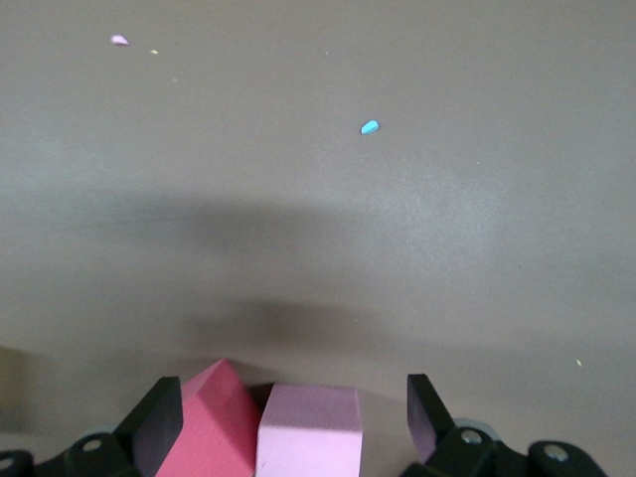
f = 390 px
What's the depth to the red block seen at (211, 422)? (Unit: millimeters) 225
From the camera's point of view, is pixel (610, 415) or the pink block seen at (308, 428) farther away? pixel (610, 415)
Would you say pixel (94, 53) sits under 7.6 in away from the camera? no
